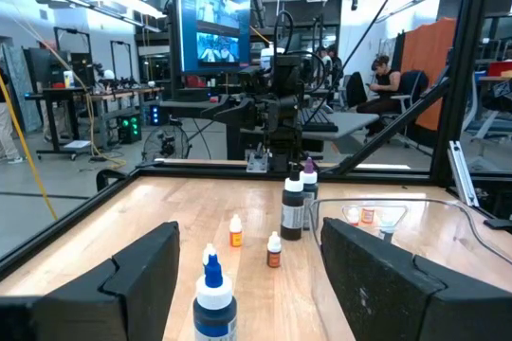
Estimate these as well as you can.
1. How far in front of the tool tip does the blue-tipped bottle sit along the tool axis, ignoring sideways offset?
[A] 57mm [B] 39mm [C] 84mm [D] 26mm
C
2. Would you say the blue-tipped bottle is left or right of the gripper?
[A] right [B] left
B
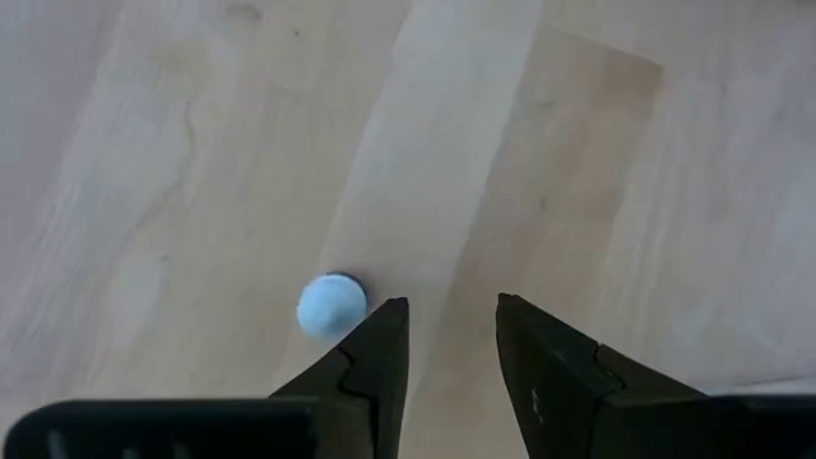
3. How far in front of the tool tip does the white bottle cap at (330, 306) sit along the tool axis, ignoring sideways offset?
[A] 30mm [B] 16mm
B
4. Would you say the white bottle cap at (330, 306) is left or right of the gripper?
[A] left [B] right
A
